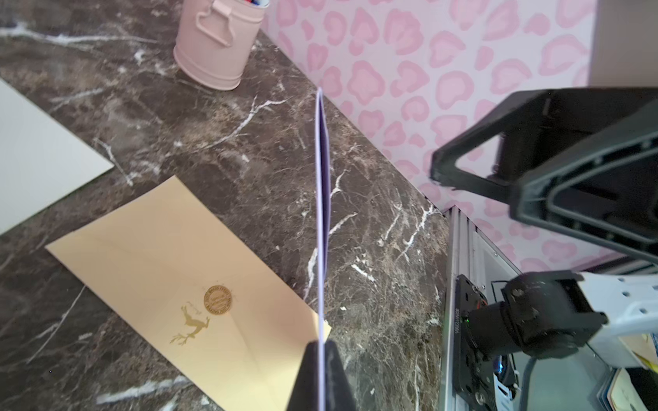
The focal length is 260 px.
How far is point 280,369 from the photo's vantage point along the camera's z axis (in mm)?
228

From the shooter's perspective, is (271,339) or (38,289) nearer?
(38,289)

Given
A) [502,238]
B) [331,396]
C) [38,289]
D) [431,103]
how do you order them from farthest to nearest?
[502,238] > [431,103] > [38,289] > [331,396]

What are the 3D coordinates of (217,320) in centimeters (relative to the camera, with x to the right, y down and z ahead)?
(-9.5, 9.1, 21.9)

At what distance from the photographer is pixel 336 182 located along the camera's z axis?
420 mm

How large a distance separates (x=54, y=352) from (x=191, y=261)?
96 mm

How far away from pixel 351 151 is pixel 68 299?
42.3 centimetres

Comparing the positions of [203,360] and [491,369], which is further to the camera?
[491,369]

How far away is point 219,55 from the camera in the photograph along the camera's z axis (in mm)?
331

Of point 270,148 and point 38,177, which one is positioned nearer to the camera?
point 38,177

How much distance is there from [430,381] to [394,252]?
16.3 cm

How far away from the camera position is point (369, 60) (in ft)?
1.90

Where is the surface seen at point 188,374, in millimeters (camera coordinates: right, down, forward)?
(-104, 117, 190)

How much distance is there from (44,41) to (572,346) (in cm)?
64.6

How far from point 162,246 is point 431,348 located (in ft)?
1.12

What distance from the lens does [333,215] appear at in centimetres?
37.4

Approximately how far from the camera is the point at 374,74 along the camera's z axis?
1.929ft

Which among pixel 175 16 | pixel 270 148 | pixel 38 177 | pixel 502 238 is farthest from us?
pixel 502 238

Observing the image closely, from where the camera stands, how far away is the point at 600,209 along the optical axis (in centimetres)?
12.9

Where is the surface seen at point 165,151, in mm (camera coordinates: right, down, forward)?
(-173, -53, 272)

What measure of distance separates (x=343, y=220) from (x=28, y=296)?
309 millimetres

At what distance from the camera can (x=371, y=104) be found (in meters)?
0.62

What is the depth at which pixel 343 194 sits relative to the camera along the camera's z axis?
414mm
